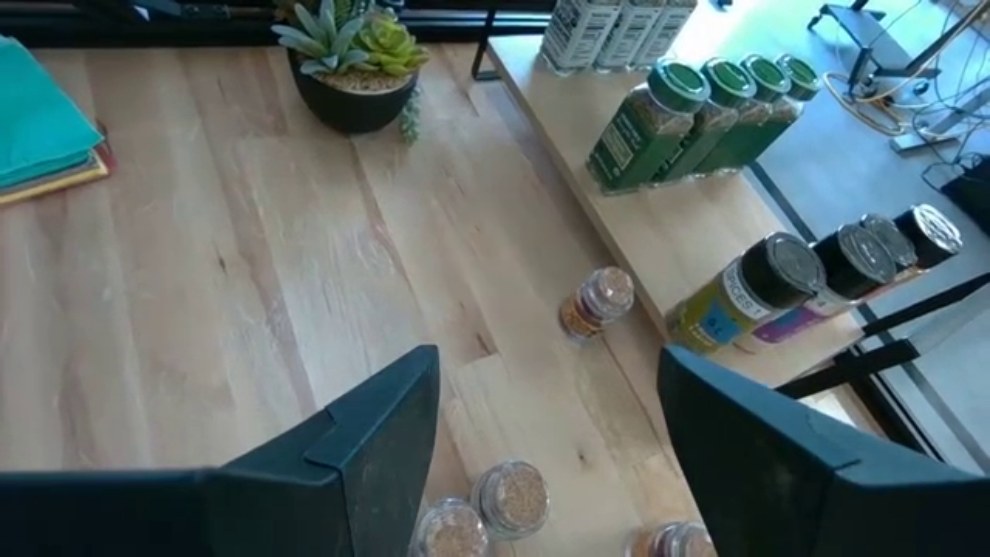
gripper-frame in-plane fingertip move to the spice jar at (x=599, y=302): right 57 mm and down 85 mm
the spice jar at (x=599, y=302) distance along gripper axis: 233 mm
